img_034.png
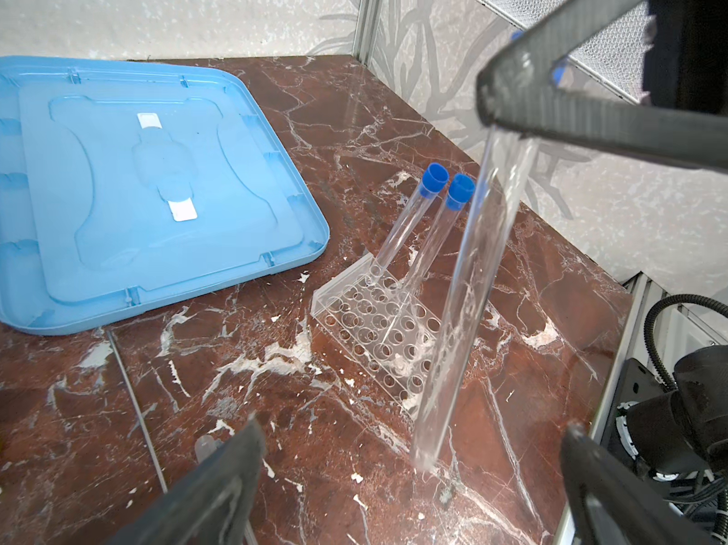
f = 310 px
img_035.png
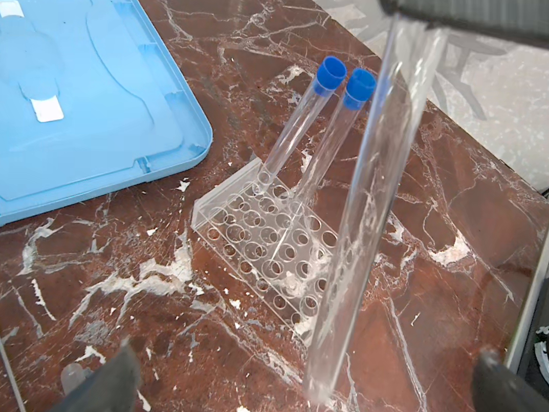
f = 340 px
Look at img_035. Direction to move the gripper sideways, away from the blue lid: right.
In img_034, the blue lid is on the left.
